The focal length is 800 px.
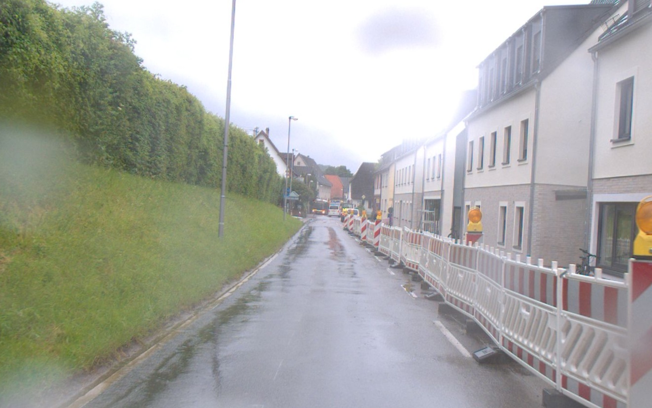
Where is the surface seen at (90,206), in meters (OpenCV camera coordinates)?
(-3.75, 0.04, 12.57)

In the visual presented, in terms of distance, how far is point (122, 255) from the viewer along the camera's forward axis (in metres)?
11.5

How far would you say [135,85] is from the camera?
22.7 meters

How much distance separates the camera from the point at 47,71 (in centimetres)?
1570

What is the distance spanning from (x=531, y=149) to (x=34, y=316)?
21.5 metres

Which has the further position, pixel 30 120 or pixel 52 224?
pixel 30 120

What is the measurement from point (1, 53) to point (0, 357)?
9.55 meters

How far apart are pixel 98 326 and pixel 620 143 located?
1406 cm

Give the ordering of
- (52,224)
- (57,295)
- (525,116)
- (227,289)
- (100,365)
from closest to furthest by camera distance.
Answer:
(100,365)
(57,295)
(52,224)
(227,289)
(525,116)

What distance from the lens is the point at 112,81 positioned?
849 inches

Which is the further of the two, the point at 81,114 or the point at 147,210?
the point at 81,114

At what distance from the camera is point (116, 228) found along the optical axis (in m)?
12.9

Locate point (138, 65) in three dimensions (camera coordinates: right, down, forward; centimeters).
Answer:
(-542, -381, 2290)

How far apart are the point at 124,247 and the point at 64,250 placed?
7.65 ft

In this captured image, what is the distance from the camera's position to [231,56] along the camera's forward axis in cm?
2146

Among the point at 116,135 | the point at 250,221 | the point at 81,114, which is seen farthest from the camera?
the point at 250,221

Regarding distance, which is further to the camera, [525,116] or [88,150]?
[525,116]

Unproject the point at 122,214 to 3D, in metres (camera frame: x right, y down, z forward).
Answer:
(-3.52, 0.16, 13.67)

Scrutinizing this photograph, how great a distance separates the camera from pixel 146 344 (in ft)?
29.3

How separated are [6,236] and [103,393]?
292 centimetres

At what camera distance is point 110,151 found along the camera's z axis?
76.0ft

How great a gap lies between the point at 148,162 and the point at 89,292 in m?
18.0

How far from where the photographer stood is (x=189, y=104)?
104ft
